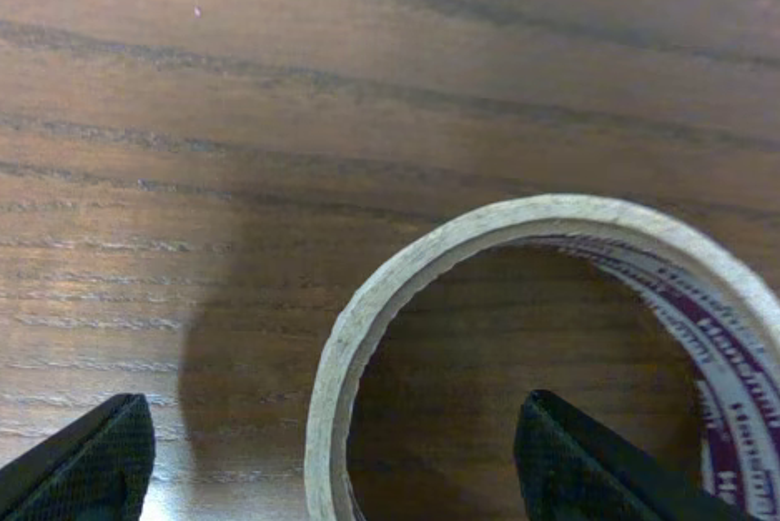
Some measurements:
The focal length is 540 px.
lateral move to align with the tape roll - 7.9 cm to the right.
